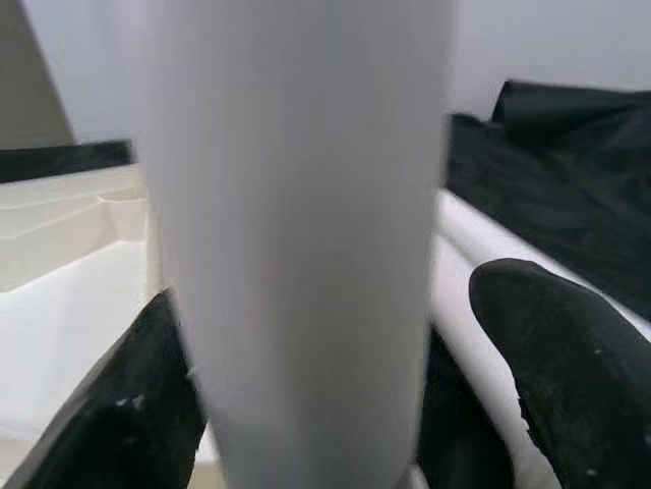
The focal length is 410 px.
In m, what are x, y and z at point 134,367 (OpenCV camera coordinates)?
(-0.029, 0.020, 0.063)

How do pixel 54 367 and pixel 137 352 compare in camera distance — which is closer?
pixel 137 352

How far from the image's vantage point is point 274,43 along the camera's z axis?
1.64 inches

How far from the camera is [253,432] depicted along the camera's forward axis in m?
0.063

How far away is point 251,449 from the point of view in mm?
65

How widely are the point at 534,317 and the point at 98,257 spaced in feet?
0.859

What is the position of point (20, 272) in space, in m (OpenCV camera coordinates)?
(-0.182, 0.020, 0.245)

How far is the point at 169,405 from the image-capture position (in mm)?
65

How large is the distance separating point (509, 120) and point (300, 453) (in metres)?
0.420

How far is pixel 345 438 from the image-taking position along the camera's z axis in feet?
0.202

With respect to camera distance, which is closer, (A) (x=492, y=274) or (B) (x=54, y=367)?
(A) (x=492, y=274)

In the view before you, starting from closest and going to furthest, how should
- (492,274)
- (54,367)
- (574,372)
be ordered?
(574,372) → (492,274) → (54,367)

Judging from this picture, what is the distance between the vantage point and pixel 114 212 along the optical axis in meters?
0.286

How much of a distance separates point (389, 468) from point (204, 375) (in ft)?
0.116

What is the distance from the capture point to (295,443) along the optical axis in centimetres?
6.2

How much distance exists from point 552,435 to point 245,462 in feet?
0.163

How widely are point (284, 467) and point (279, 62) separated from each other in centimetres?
5.8

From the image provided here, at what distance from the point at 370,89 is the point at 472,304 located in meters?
0.069

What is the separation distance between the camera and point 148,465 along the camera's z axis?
61 millimetres

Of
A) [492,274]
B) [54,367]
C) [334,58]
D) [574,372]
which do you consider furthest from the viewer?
[54,367]

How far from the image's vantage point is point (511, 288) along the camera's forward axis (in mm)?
83

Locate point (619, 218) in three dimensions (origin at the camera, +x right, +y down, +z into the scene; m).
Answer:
(0.204, -0.014, 0.283)
